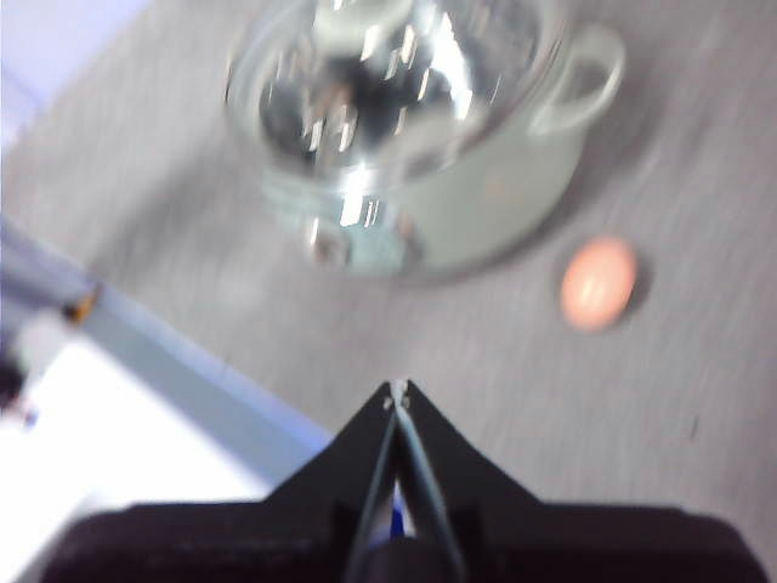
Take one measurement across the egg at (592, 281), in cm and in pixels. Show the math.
True size ≈ 4.4 cm
Edges: (564, 272), (631, 294)
Size in the image = √((631 - 564)² + (294 - 272)²) = 71 px
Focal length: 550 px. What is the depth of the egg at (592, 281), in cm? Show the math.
Depth = focal length × true size / size in the image = 550 × 4.4 / 71 = 34.1 cm
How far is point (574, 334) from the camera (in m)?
0.378
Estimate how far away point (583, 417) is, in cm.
35.1
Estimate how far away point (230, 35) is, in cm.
70.3
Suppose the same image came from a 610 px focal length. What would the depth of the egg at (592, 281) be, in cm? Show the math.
Depth = focal length × true size / size in the image = 610 × 4.4 / 71 = 37.8 cm
